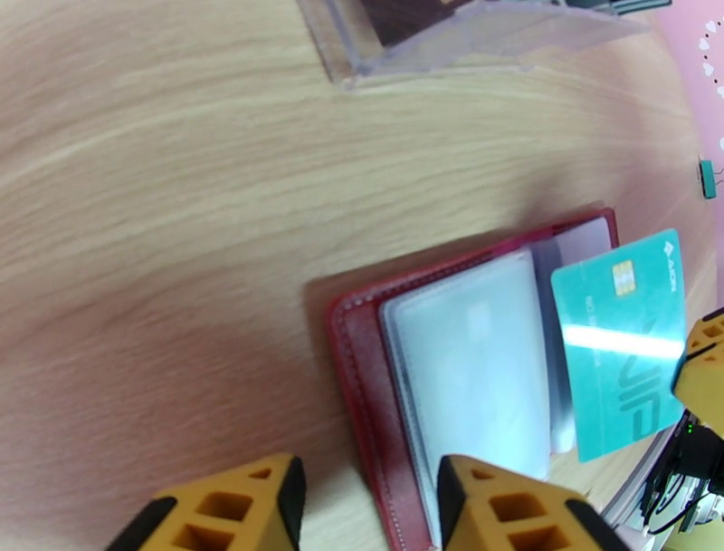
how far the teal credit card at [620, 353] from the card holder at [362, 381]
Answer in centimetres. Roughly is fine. 9 cm.
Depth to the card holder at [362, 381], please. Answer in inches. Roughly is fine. 4 in.
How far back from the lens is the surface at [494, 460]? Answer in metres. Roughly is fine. 0.12 m.
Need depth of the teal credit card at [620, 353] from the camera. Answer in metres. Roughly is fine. 0.11 m.
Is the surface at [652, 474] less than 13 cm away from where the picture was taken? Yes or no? No.
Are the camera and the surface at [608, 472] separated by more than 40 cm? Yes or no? No.
